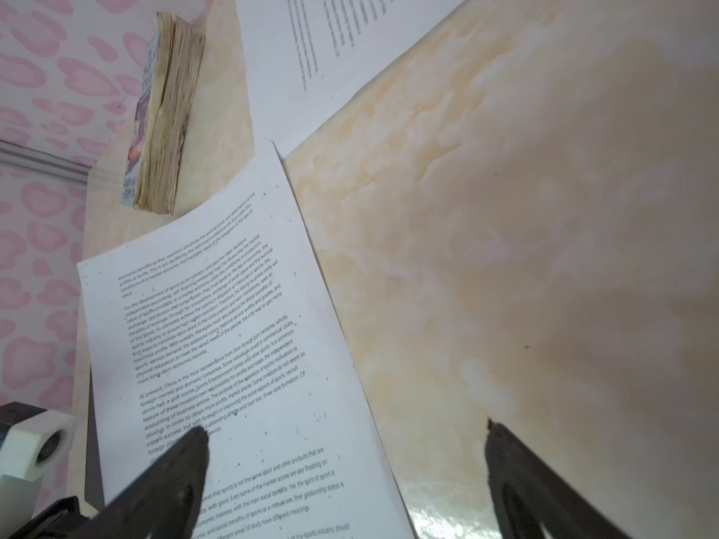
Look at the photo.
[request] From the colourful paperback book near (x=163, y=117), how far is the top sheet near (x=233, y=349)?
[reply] I get 254 millimeters.
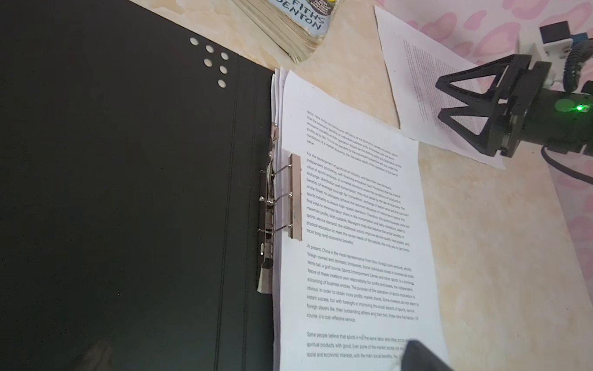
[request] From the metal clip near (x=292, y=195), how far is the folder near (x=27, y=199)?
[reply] I get 173 millimeters.
